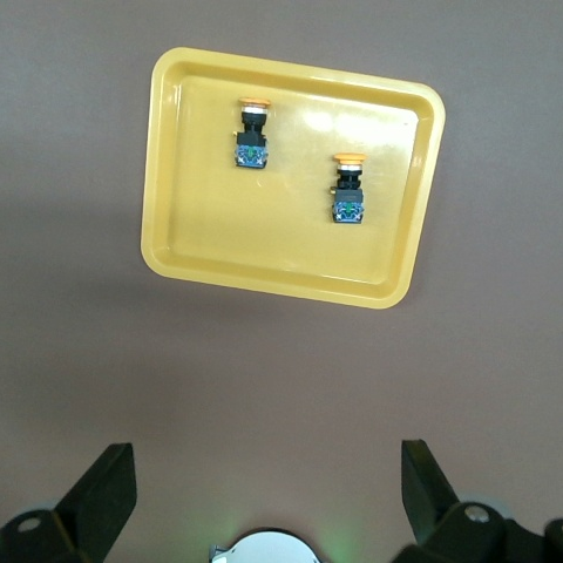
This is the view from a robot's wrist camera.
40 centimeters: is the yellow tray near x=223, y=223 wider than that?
No.
